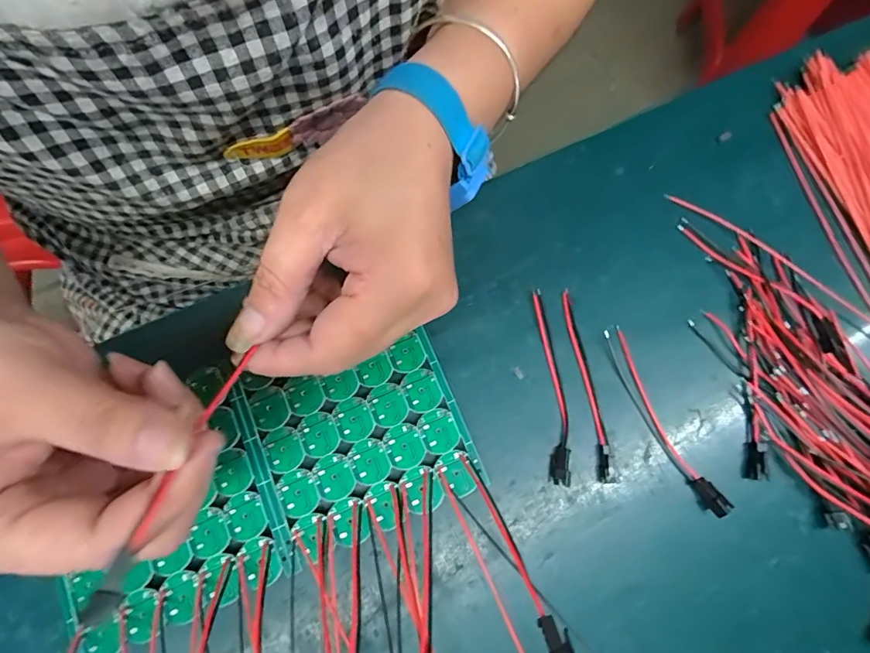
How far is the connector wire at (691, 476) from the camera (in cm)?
23.2
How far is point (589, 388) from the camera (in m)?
0.234
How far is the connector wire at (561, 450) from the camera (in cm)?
23.7
